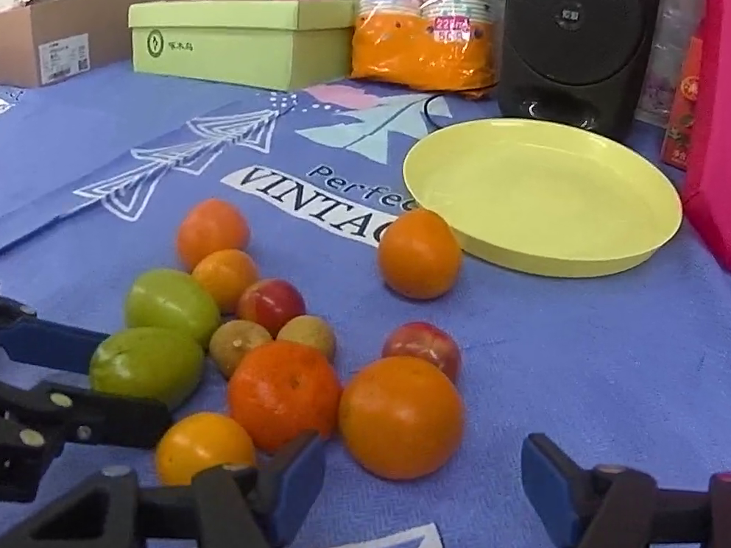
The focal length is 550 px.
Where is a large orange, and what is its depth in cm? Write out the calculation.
Position in the image: (401, 417)
Edge pixels: (357, 374), (446, 463)
Size in pixels = sqrt((446 - 357)^2 + (463 - 374)^2) = 126 px
Actual size: about 4.3 cm
Depth = focal length * actual size / size in pixels = 550 * 4.3 / 126 = 18.8 cm
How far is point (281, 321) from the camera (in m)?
0.234
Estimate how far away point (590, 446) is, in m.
0.207
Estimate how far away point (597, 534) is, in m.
0.071
